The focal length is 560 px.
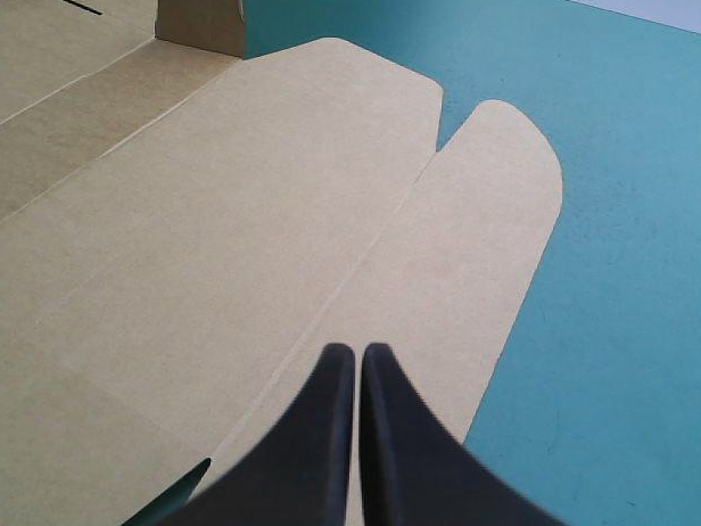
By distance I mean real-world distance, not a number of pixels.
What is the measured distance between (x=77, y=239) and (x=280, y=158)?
0.146 m

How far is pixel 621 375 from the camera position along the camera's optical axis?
330 millimetres

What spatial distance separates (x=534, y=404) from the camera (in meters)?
0.310

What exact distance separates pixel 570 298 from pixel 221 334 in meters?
0.217

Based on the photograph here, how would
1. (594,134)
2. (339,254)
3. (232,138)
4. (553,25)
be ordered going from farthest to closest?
(553,25), (594,134), (232,138), (339,254)

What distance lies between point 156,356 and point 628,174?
0.377m

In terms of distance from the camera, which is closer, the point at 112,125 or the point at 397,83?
the point at 112,125

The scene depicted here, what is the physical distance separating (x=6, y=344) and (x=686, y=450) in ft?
1.175

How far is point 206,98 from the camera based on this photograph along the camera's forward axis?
44.4 centimetres

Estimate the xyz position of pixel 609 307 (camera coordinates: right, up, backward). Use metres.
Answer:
(0.164, -0.028, -0.360)

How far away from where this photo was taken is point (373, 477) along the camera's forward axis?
0.088 metres

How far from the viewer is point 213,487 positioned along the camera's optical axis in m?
0.070

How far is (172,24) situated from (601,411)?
44.0 cm

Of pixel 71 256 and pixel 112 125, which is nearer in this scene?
pixel 71 256

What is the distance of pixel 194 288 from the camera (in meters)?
0.327

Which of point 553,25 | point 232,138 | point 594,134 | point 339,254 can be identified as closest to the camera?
point 339,254

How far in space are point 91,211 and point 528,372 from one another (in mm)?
282

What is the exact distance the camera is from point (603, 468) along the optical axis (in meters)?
0.293

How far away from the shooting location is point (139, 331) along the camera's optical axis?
306 mm

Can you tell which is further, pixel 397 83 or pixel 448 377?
pixel 397 83

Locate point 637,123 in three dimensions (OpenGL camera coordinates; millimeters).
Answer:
(255, 124, -498)

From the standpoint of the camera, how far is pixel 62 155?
383 millimetres

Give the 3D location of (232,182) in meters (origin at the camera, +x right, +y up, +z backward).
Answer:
(-0.082, 0.056, -0.387)
